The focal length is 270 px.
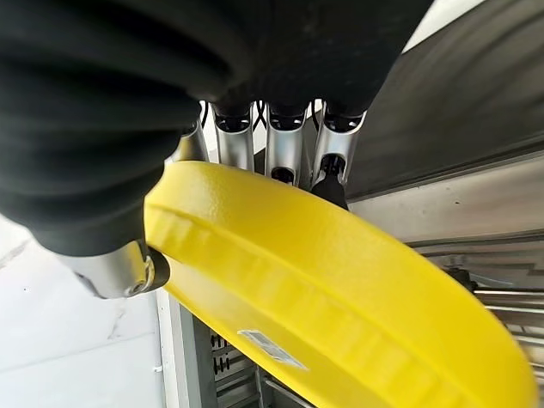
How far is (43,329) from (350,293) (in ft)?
1.361

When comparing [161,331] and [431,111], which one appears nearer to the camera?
[431,111]

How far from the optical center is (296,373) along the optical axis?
0.190 m

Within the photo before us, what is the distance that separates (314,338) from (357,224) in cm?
3.6

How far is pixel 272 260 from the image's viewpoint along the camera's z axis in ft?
0.268

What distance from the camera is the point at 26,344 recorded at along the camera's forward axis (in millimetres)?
309

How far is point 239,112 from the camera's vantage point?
113 mm

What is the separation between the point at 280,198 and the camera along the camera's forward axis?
0.270 feet

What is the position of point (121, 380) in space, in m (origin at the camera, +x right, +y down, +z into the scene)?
(-0.211, 0.248, 0.363)

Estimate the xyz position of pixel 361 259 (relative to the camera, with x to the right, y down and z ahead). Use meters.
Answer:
(0.025, 0.016, 0.075)

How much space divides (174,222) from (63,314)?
0.359m

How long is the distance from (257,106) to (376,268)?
0.137m

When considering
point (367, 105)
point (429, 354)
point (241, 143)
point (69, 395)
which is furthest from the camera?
point (69, 395)

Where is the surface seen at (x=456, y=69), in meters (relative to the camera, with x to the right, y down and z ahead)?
(0.111, -0.081, 0.173)

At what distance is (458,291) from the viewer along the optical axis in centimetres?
7.2

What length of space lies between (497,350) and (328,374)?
2.67 inches

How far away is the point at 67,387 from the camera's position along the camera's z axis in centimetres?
32.6

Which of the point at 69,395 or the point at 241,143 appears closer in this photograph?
the point at 241,143

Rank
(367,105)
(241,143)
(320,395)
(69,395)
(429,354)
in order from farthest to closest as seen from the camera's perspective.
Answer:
(69,395), (320,395), (241,143), (367,105), (429,354)

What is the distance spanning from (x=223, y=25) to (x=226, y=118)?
71mm

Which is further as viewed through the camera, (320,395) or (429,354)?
(320,395)

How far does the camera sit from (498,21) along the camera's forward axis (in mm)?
154

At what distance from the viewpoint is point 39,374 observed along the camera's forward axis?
1.023 ft
